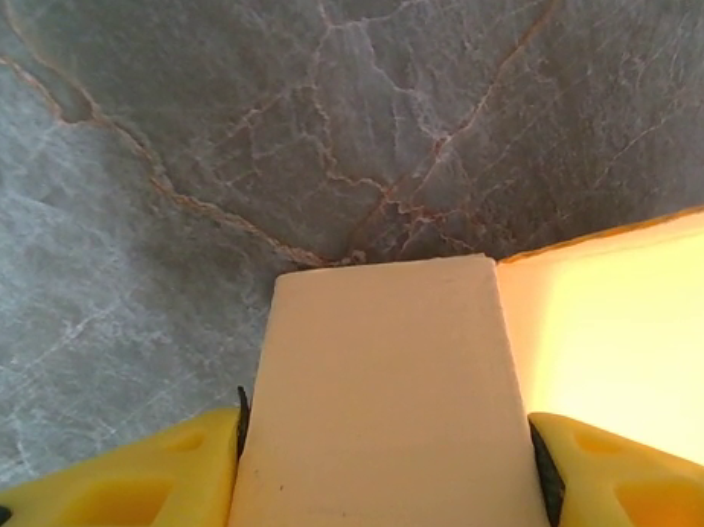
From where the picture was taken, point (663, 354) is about 0.146 m away.
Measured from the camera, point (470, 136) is 0.111 m away.
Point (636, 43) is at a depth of 0.112 m.
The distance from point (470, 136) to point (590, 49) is 0.028 m.
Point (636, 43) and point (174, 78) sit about 0.087 m from each other.
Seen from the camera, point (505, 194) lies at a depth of 0.123 m.
